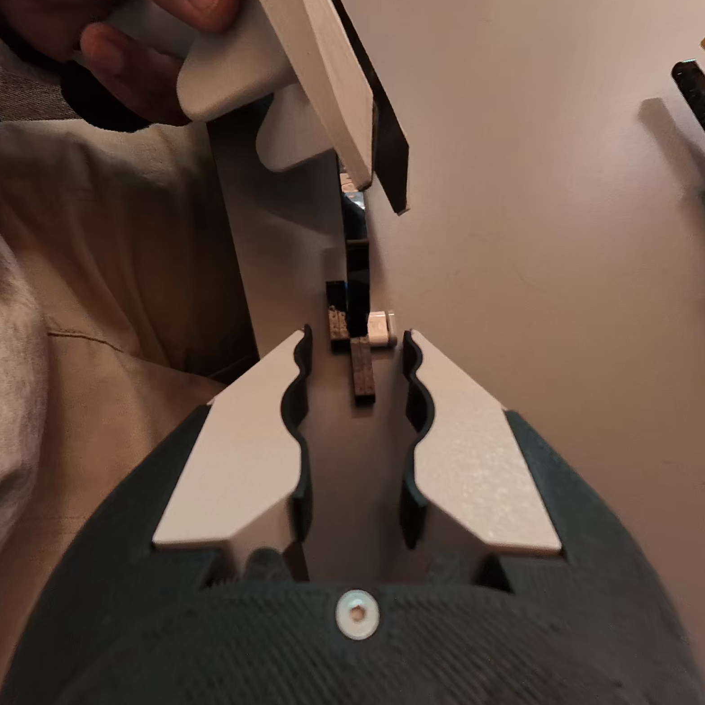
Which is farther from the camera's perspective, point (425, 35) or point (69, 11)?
point (425, 35)

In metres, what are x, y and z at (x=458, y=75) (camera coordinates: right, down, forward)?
(0.060, -0.155, 0.208)

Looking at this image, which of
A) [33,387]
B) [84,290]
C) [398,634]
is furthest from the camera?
[84,290]

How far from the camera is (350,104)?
0.106 meters

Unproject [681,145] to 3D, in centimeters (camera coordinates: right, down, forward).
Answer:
(18.1, -11.3, 19.8)

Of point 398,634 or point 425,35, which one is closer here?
point 398,634

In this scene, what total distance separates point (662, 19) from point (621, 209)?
15.2cm

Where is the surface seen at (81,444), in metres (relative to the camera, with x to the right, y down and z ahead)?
(-0.116, 0.040, 0.157)

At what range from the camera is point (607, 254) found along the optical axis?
0.176m

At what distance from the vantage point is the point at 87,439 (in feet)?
0.523

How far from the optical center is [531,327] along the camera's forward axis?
0.534ft

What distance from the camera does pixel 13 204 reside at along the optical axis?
0.201 meters

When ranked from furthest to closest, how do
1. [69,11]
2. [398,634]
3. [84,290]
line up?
[84,290] > [69,11] > [398,634]

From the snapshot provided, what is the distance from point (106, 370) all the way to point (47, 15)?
145 millimetres

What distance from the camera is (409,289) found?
0.166m

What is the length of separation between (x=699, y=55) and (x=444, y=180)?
7.45 inches

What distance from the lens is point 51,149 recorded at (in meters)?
0.219

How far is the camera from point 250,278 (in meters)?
0.165

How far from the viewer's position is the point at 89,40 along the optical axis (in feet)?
0.439

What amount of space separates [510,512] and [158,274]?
0.751 ft

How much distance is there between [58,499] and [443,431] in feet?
0.519

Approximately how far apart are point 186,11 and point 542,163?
0.552ft

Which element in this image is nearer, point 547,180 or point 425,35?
point 547,180
